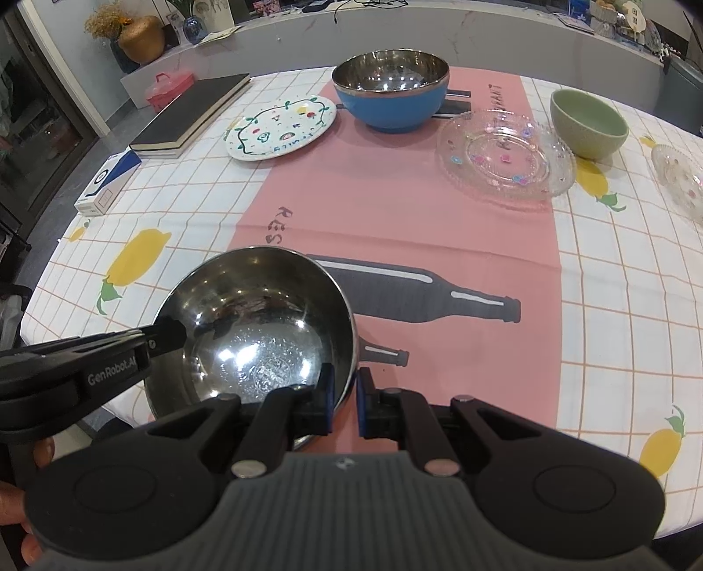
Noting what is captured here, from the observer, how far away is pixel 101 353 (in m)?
0.093

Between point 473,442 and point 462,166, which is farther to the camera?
point 462,166

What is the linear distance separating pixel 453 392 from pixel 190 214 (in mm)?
331

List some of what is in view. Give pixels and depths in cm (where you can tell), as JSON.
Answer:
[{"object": "green bowl", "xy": [589, 123]}, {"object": "white painted plate", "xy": [281, 128], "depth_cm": 38.5}, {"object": "clear glass plate", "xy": [505, 153]}, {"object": "small glass dish", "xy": [680, 180]}, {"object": "shiny steel bowl", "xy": [259, 333], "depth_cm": 19.4}]

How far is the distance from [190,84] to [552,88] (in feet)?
6.403

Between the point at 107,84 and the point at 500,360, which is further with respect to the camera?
the point at 107,84

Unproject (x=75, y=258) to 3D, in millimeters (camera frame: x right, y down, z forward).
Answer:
(-415, -58, 377)

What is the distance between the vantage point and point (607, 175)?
268 mm

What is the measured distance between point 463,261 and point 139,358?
0.232 m

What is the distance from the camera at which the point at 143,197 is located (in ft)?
1.294

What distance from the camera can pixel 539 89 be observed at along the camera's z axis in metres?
0.364

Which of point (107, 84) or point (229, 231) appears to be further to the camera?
point (107, 84)

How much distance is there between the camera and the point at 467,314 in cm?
23.1

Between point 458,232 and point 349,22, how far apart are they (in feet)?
4.776

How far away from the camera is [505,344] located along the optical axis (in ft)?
0.705

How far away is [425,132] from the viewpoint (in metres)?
0.338

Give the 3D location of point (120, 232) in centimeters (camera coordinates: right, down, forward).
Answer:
(-31.1, -8.7, 36.9)

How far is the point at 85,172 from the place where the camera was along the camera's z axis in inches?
60.29
